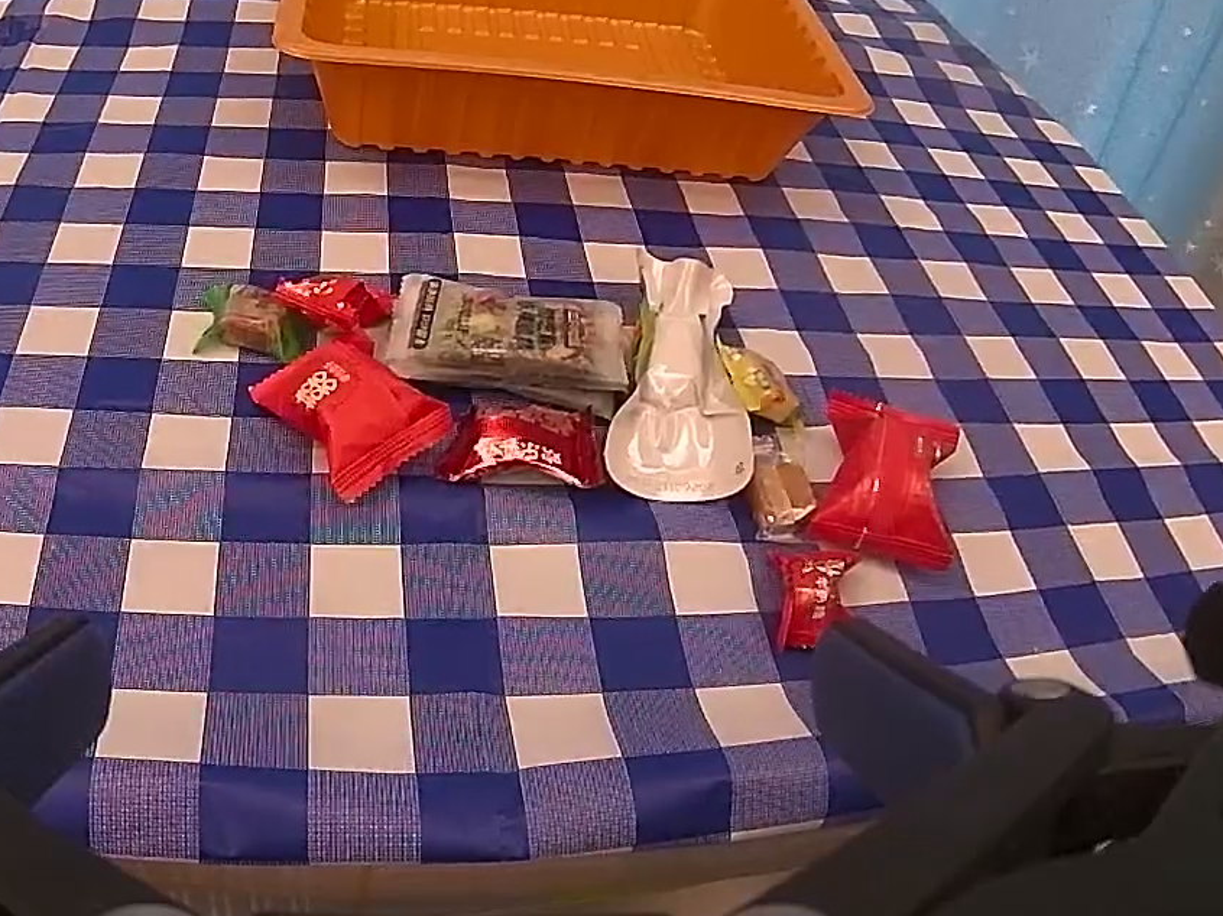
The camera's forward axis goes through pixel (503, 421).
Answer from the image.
Prompt: Using a camera-centered coordinate system with x right, y down, z forward, where is the dark printed bar, in mm?
Response: (17, -10, 385)

Prompt: How many mm is the white pouch from the camera along each axis? The axes are x right, y down, z forward; give signed x, y, z.
Response: (75, 12, 371)

